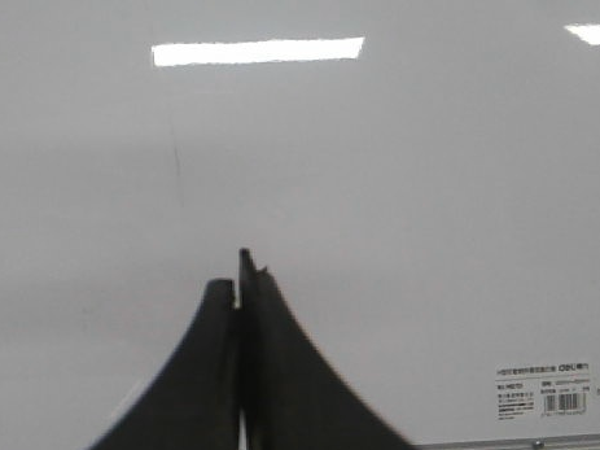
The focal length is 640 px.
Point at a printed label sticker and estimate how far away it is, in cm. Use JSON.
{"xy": [553, 390], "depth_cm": 32.5}
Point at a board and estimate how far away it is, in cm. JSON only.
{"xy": [14, 178], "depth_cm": 30.7}
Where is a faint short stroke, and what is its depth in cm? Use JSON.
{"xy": [174, 153], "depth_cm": 30.8}
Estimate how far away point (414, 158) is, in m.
0.31
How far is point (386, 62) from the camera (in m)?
0.31
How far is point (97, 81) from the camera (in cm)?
30.3
